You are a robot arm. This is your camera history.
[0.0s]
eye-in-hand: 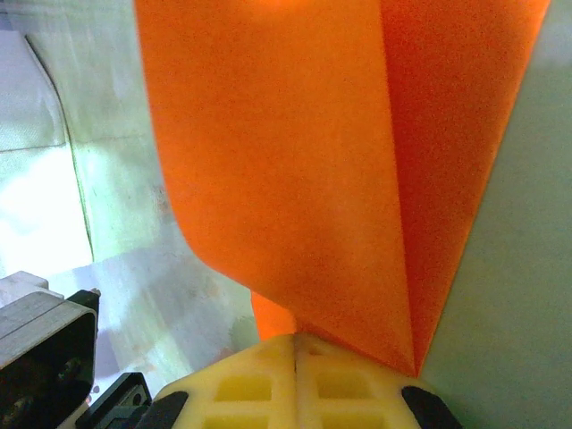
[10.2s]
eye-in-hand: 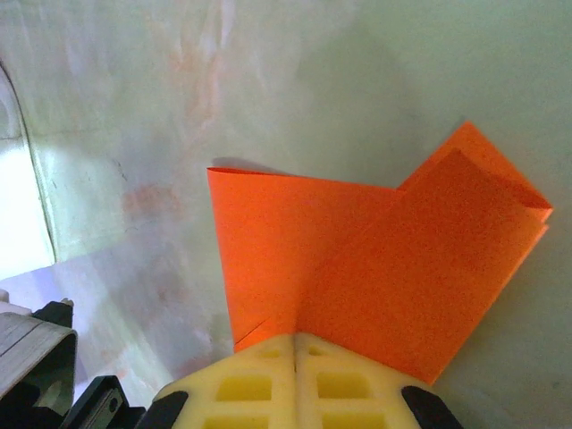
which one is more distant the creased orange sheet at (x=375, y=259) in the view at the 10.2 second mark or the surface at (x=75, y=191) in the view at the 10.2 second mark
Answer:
The surface at (x=75, y=191) in the view at the 10.2 second mark
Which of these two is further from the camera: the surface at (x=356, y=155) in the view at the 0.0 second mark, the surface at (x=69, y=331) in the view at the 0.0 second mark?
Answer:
The surface at (x=69, y=331) in the view at the 0.0 second mark
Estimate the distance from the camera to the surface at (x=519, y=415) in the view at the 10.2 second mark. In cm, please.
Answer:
5.6 centimeters
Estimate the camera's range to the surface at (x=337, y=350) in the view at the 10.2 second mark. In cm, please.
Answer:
7.9 centimeters
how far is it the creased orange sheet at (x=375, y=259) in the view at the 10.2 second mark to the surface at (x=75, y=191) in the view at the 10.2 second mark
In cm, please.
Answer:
25.2 centimeters
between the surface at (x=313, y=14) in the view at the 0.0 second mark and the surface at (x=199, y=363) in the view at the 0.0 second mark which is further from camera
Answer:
The surface at (x=199, y=363) in the view at the 0.0 second mark
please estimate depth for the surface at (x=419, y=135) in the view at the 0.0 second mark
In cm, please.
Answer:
5.5 centimeters
